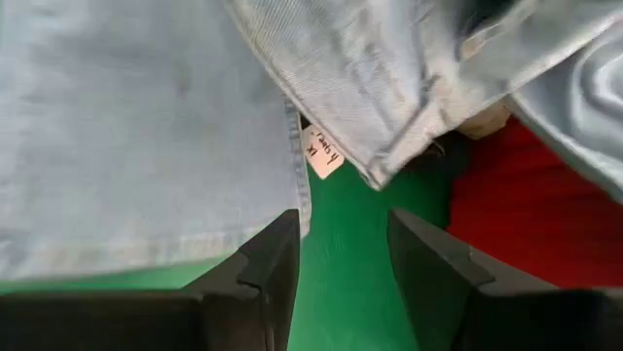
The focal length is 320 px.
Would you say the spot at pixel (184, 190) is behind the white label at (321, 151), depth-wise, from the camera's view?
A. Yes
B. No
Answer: B
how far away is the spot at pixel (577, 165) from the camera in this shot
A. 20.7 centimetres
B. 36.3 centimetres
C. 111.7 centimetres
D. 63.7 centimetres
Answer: A
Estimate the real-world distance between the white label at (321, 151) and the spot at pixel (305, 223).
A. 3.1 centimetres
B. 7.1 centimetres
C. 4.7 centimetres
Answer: B
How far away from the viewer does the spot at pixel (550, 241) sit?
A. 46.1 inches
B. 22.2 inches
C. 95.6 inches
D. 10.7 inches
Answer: D
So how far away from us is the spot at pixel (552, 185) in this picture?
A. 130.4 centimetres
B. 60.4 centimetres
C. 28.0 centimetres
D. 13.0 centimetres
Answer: C
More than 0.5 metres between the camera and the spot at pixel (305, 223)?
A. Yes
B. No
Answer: B
